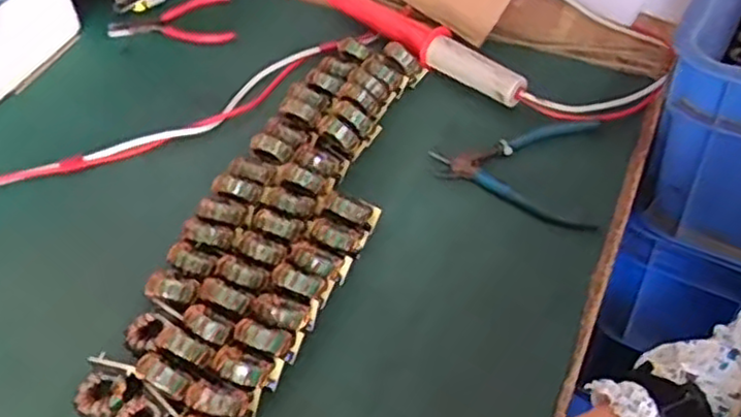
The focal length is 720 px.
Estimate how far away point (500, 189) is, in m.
0.614
